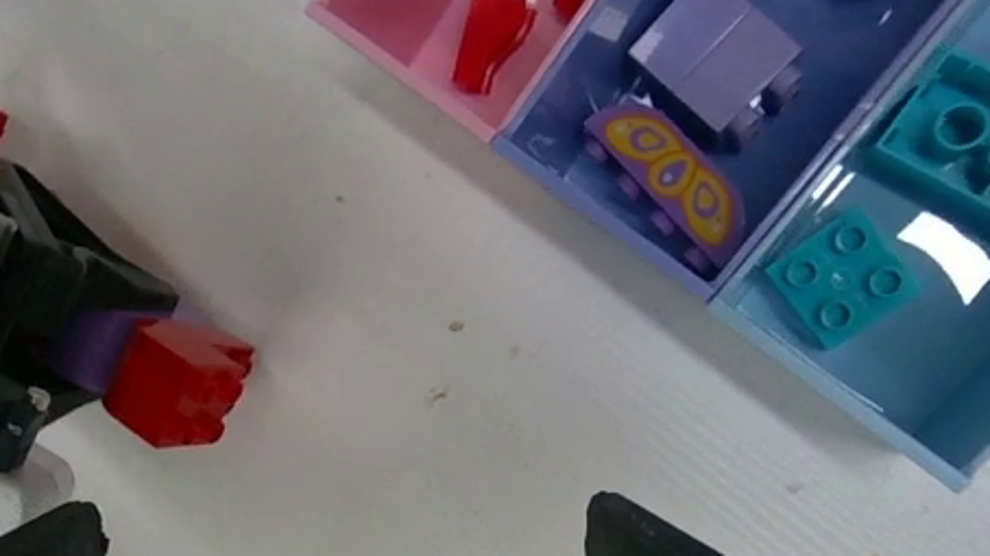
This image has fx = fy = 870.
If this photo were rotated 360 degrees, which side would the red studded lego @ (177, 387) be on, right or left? left
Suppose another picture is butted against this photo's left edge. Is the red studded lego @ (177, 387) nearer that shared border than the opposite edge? yes
